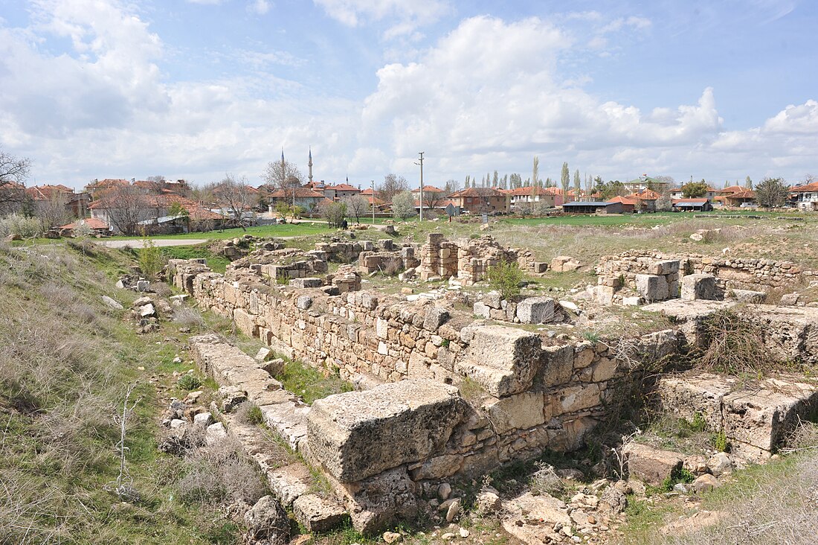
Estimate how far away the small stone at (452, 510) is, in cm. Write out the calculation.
Edges: (460, 499), (446, 521)
Real span ~ 21.8 cm
Span in pixels = sqrt((460 - 446)**2 + (521 - 499)**2) = 26 px
Focal length ~ 460 px
Depth = focal length * real span / span in pixels = 460 * 21.8 / 26 = 385.7 cm
